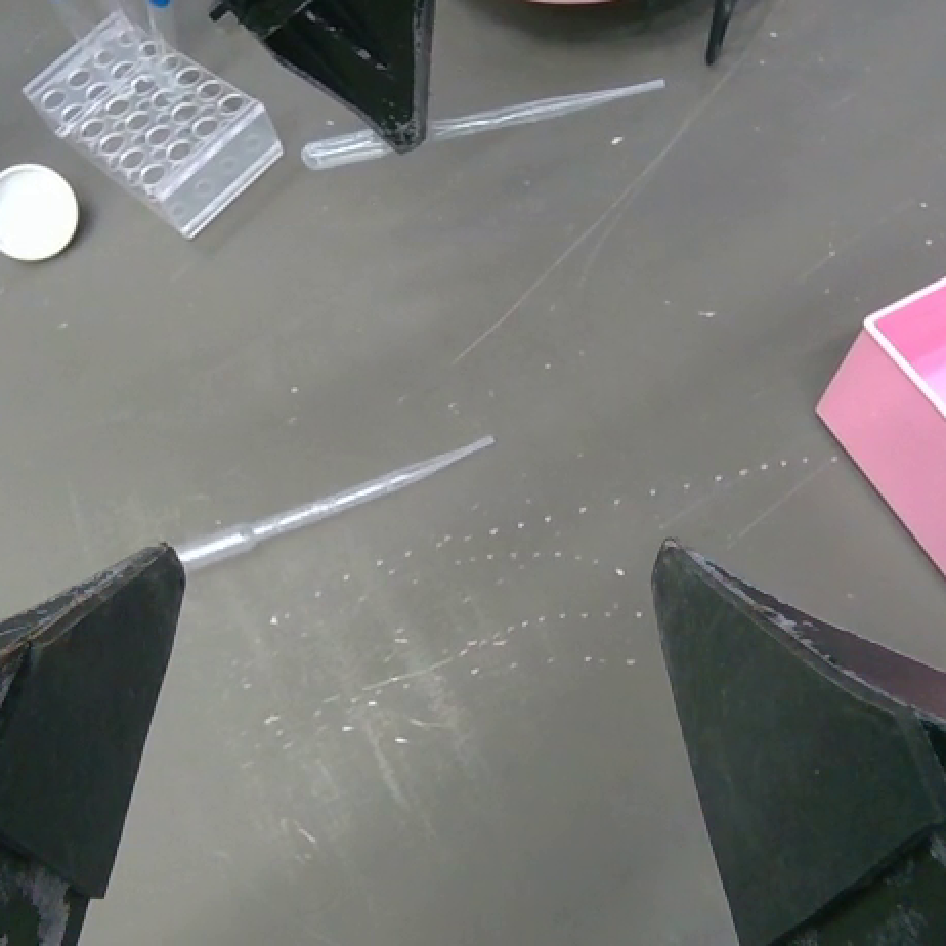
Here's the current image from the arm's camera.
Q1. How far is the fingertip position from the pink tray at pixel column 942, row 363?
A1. around 0.297 m

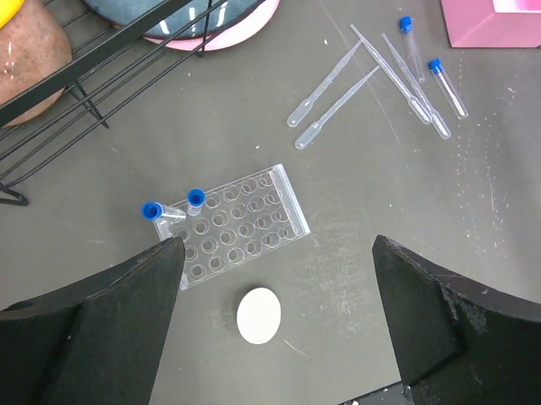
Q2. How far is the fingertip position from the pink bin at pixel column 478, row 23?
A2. around 0.415 m

